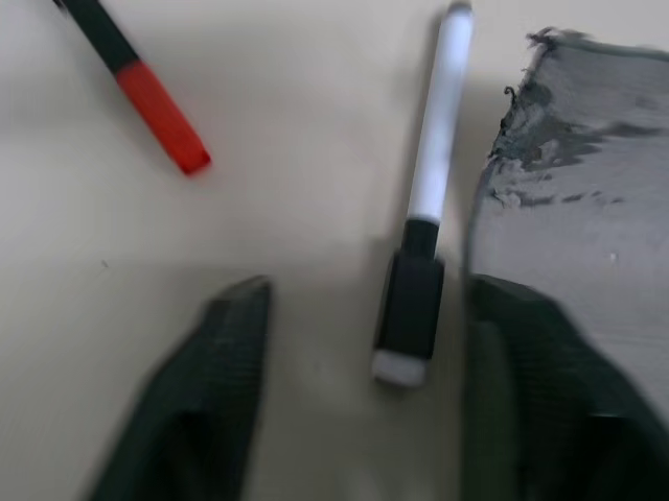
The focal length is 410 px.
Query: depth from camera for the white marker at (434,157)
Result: It's 4.6 inches away.
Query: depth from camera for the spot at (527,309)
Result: It's 3.0 inches away.
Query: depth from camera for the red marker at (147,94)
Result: It's 4.8 inches away.
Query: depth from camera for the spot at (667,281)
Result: It's 4.1 inches away.
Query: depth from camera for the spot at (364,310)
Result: It's 4.4 inches away.
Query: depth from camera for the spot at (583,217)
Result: It's 4.2 inches away.
